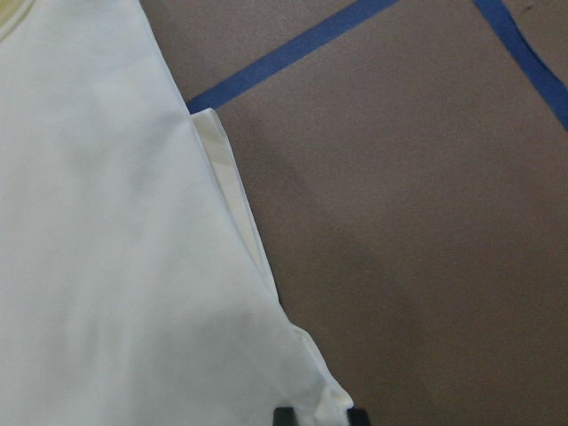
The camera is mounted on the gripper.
**How far is the surface at (477, 27) to the surface at (374, 266)? No need to be exact.**
11 centimetres.

**Estimate how far from the lens the surface at (65, 293) is. No need to be exact.**
18 centimetres.

**Please report the distance between the lens and the surface at (550, 90). No need to be exact.**
17 centimetres.

